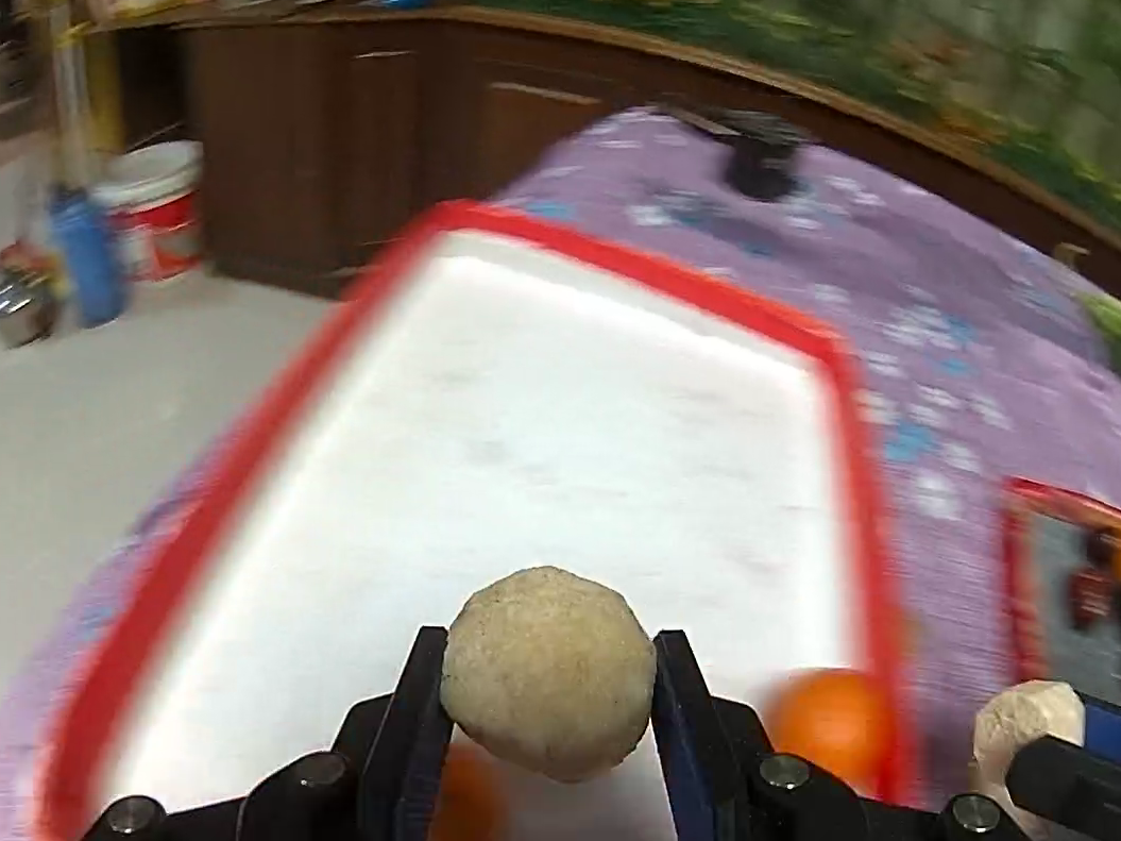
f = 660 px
- Imagine walking toward the camera from a point far beyond both objects along its line of sight. Which would you reach second, the round pale chunk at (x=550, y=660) or the small orange at (x=828, y=719)?
= the round pale chunk
- If the small orange at (x=828, y=719) and the round pale chunk were both pushed rightward across the camera's view, which of the round pale chunk or the small orange at (x=828, y=719) would be in the lead?
= the small orange
- If the round pale chunk tows the small orange at (x=828, y=719) behind it, which way is the pair heading in the image, left or right?
= left
- Would a student be correct in claiming the camera is closer to the small orange at (x=828, y=719) than to the round pale chunk?
= no
